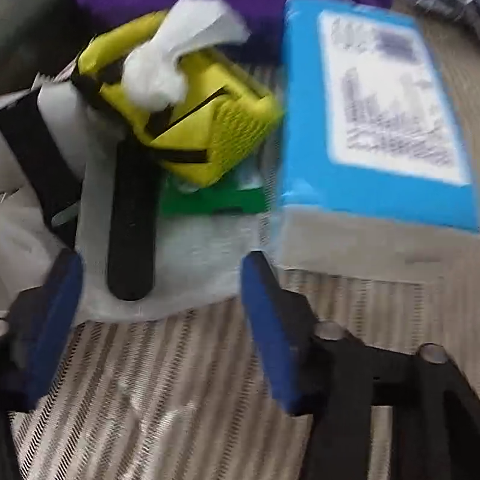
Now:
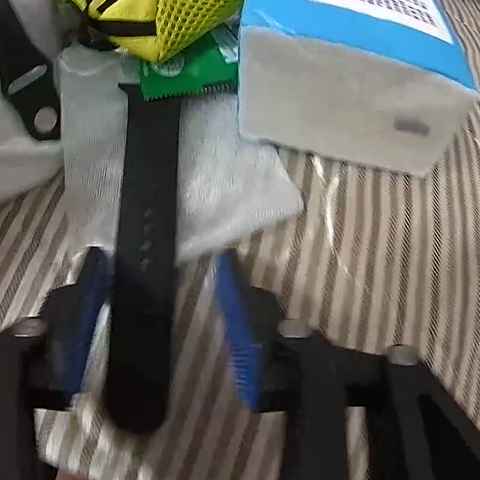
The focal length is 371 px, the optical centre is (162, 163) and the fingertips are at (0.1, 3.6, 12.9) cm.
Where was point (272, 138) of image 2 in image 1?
[305, 269]
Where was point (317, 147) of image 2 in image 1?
[343, 273]
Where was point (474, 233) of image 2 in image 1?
[473, 327]
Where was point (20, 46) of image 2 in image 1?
[62, 179]
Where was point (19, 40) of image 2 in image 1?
[61, 173]
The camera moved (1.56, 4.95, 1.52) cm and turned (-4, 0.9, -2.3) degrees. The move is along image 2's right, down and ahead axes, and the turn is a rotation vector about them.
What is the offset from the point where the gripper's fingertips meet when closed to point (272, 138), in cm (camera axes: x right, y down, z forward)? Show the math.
Match in image 1: (305, 269)
Lens distortion: too large to triangulate
Estimated depth ≈ 14.4 cm
Right of the camera = (x − centre x) × depth / focal length = (272 − 162) × 14.4 / 371 = 4.3 cm
Down from the camera = (y − centre y) × depth / focal length = (138 − 163) × 14.4 / 371 = -1.0 cm
From the fingertips = (right, down, depth) − fingertips = (4.3, -1.0, 14.4) − (0.1, 3.6, 12.9) = (4.2, -4.6, 1.5) cm
Between the fingers? no
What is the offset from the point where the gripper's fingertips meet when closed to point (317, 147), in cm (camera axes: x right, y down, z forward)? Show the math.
Match in image 1: (343, 273)
Lens distortion: too large to triangulate
Estimated depth ≈ 14.0 cm
Right of the camera ≈ 6.2 cm
Down from the camera ≈ -0.7 cm
From the fingertips = (right, down, depth) − fingertips = (6.2, -0.7, 14.0) − (0.1, 3.6, 12.9) = (6.1, -4.3, 1.1) cm
Between the fingers? no
